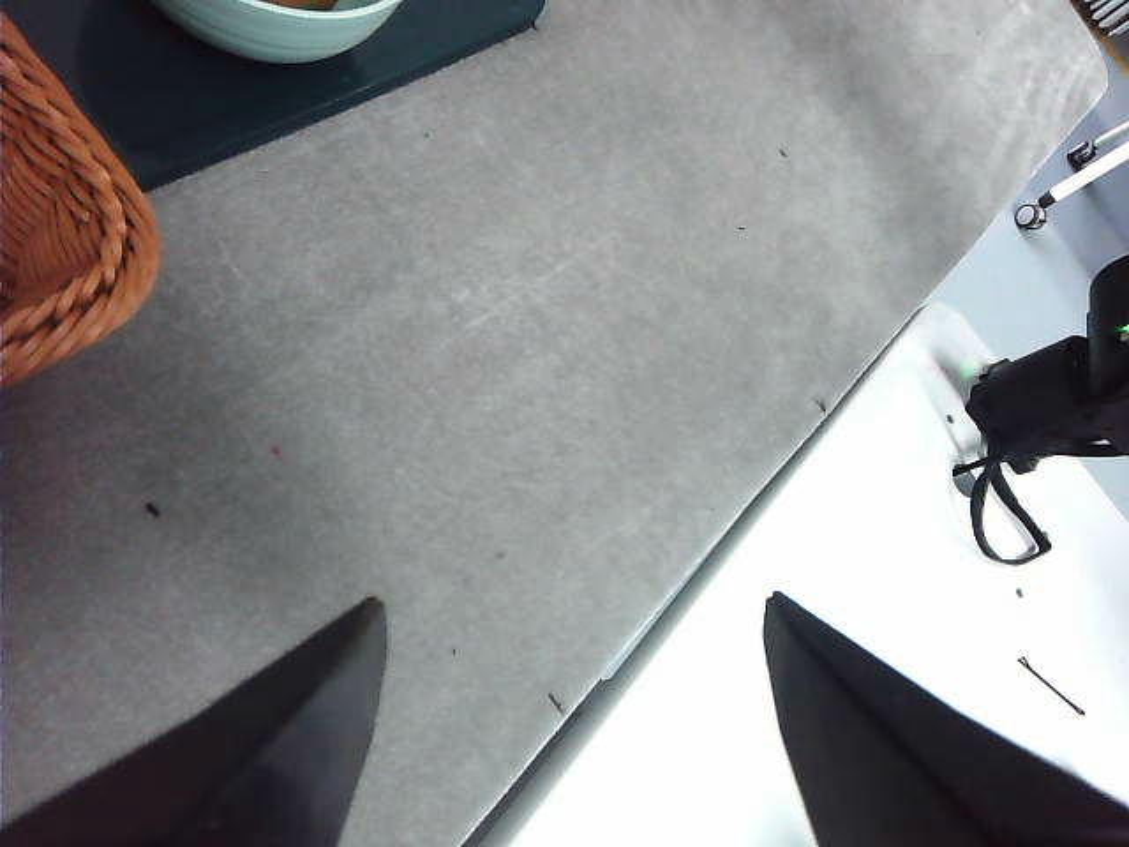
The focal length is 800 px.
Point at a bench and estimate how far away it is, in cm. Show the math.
Position in the image: (530, 389)
Opposite edges: (245, 156), (707, 549)
Apparent size = √((707 − 245)² + (549 − 156)²) = 607 px
Physical size ≈ 25.4 cm
Distance from the camera = focal length × physical size ÷ apparent size = 800 × 25.4 ÷ 607 = 33.5 cm
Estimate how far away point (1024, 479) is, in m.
0.497
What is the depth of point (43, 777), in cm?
22.7
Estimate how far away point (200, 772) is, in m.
0.076
